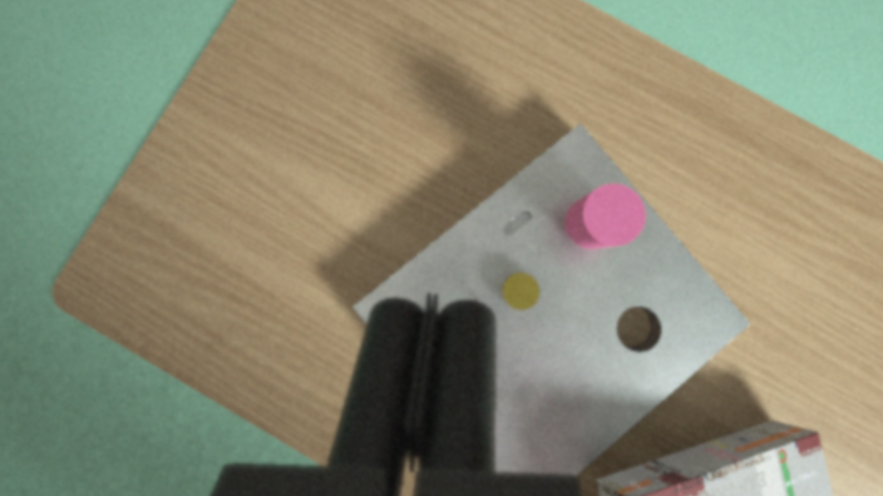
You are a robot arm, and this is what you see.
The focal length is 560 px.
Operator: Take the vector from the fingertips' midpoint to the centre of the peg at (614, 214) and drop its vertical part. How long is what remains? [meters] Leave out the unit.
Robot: 0.086
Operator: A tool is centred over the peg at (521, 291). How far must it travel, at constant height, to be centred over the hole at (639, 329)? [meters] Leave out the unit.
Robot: 0.075
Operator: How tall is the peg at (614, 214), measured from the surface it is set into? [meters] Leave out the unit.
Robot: 0.059
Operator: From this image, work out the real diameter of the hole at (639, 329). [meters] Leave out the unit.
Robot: 0.027
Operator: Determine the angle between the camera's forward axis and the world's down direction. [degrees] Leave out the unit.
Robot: 4
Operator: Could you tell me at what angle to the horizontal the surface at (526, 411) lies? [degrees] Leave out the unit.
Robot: 0
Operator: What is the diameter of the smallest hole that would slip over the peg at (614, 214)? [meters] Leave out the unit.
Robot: 0.032
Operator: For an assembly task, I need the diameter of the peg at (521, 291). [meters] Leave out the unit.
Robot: 0.022
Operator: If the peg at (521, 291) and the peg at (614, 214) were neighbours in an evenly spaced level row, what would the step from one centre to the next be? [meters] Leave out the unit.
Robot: 0.060
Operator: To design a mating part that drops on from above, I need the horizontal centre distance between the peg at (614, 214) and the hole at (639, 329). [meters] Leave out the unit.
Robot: 0.070
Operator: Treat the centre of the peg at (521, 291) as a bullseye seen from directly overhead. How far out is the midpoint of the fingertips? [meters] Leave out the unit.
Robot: 0.036
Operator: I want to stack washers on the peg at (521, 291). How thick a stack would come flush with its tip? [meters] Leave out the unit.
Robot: 0.011
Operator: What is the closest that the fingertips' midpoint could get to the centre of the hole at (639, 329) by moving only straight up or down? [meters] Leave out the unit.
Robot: 0.110
